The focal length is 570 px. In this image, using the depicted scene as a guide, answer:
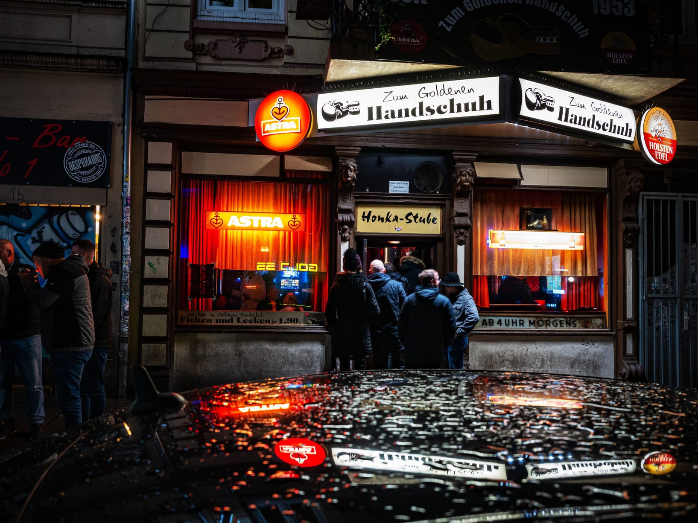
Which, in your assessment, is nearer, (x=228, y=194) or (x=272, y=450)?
(x=272, y=450)

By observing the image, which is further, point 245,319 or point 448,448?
point 245,319

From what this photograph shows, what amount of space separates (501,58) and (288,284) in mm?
4431

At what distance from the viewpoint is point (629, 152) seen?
29.9ft

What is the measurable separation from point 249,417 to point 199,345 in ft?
23.5

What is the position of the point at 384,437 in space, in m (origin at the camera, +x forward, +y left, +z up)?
(1.43, -0.09, -0.44)

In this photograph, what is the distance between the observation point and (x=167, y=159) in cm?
836

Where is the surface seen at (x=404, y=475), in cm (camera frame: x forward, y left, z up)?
(120, -12, -45)

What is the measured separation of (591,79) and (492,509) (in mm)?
8027

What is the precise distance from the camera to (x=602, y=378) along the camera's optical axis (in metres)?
2.15

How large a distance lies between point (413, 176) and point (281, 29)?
118 inches

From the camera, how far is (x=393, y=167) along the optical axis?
29.5 ft

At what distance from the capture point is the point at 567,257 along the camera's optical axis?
9497 millimetres

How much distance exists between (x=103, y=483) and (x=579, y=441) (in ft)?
3.63

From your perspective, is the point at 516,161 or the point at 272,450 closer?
the point at 272,450

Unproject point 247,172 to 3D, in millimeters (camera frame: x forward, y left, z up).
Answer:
(8759, 1561, 1358)

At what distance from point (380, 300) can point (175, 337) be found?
3.22m

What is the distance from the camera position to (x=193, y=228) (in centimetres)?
876

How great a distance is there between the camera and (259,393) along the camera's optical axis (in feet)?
6.64

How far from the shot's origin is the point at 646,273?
9.28 meters

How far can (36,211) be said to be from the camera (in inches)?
320
